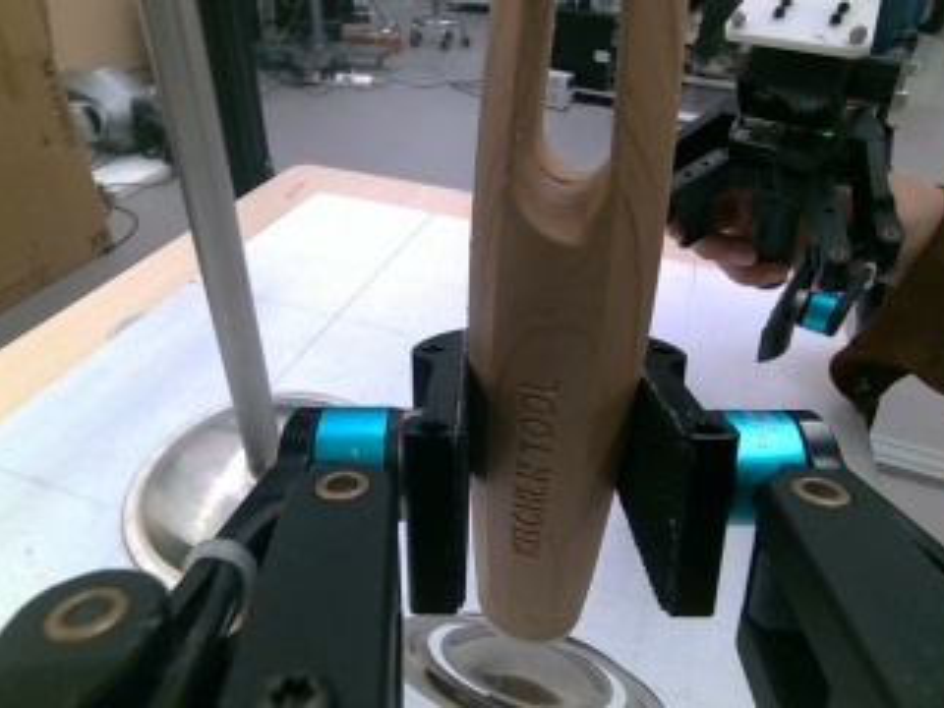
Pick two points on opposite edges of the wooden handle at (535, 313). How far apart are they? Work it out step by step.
Actual size: about 2.4 cm
Endpoints: (469, 308), (648, 324)
Size in the image = sqrt((648 - 469)^2 + (324 - 308)^2) = 180 px
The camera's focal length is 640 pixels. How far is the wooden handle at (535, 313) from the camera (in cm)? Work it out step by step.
Distance from the camera = focal length * actual size / size in the image = 640 * 2.4 / 180 = 8.5 cm
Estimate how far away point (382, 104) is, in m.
2.850
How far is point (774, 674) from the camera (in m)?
0.073
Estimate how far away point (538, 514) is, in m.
0.103
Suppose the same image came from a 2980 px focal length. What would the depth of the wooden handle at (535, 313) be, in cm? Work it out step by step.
Distance from the camera = focal length * actual size / size in the image = 2980 * 2.4 / 180 = 39.7 cm
